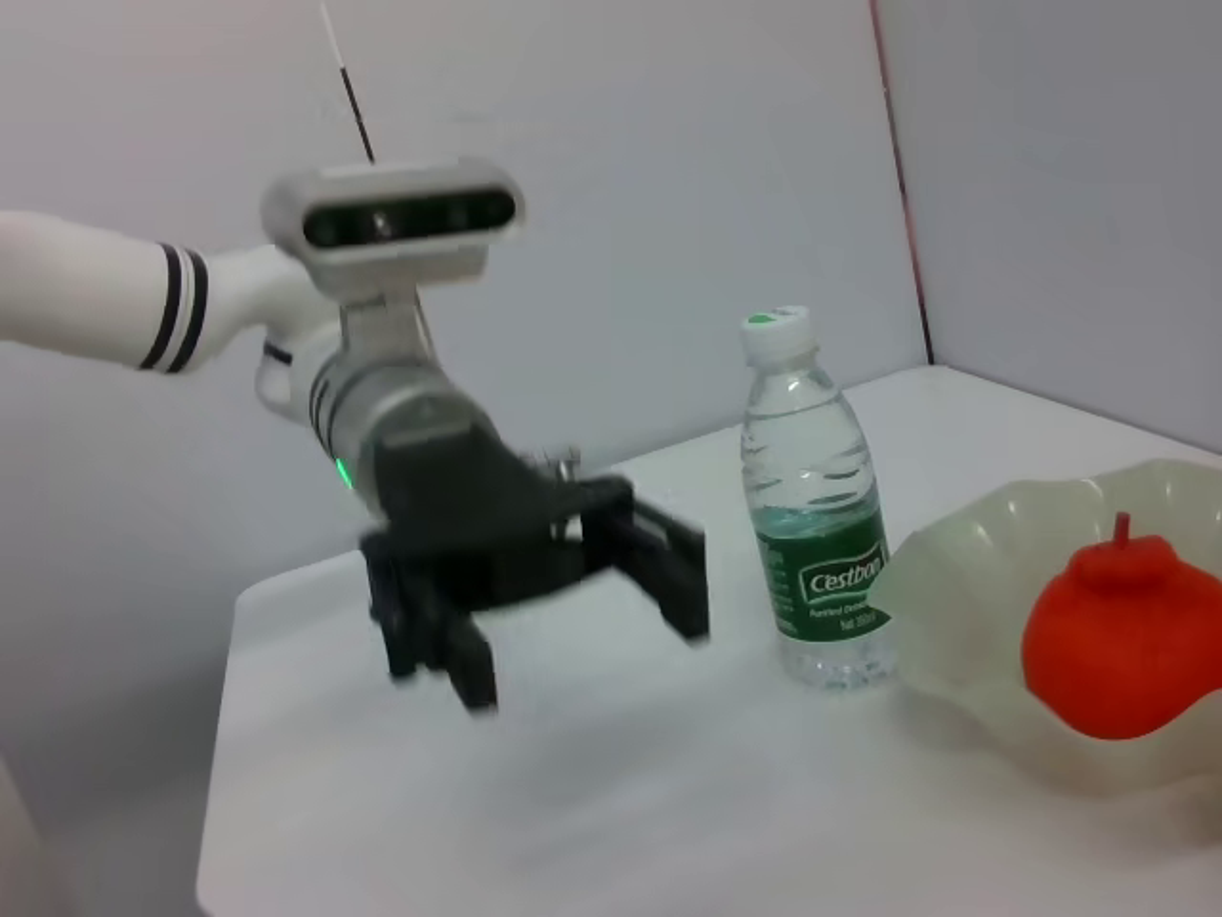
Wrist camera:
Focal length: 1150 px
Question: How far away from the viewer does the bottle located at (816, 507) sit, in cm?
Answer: 51.5 centimeters

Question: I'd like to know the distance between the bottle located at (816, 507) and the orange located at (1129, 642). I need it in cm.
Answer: 13.7 centimeters

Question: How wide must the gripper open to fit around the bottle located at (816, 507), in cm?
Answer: 6.0 centimeters

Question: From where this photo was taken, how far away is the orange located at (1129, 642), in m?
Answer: 0.443 meters

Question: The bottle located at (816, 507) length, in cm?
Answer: 18.5 centimeters

